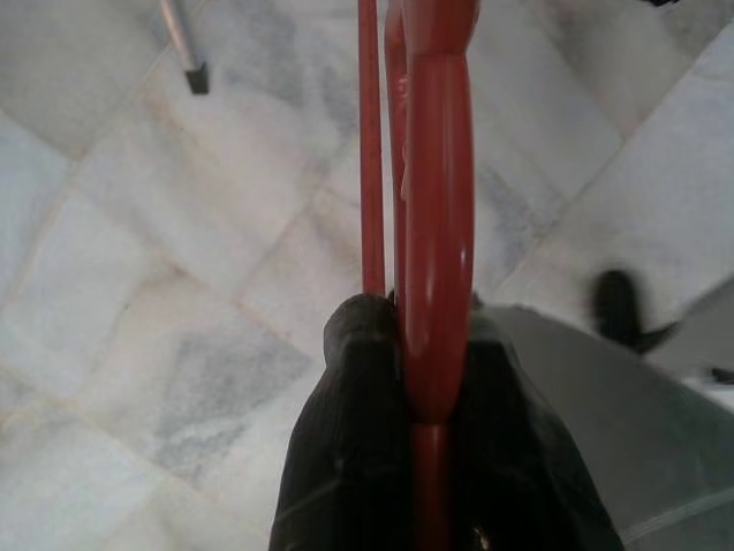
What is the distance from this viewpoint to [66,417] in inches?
25.11

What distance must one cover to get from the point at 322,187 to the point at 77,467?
1.648ft

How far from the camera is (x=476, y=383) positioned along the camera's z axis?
2.57 inches

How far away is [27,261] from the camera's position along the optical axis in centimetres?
63.0

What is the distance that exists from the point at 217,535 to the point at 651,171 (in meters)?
0.784

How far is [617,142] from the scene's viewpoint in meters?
0.642

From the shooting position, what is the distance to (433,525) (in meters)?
0.064

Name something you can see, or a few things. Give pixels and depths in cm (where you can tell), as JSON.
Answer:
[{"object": "marble floor", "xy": [138, 299], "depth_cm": 63.4}, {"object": "red hanger", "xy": [437, 229]}]

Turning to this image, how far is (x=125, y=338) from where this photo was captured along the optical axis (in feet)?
2.083

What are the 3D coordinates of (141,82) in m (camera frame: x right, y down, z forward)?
(-0.298, -0.255, 0.623)

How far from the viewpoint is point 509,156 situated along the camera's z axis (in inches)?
25.09

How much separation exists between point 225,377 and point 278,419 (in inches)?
3.59

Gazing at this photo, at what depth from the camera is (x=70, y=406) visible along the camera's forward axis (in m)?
0.638

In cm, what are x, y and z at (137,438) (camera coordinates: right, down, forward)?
(-31.0, 22.0, 64.0)

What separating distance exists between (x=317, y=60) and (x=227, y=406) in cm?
48.0
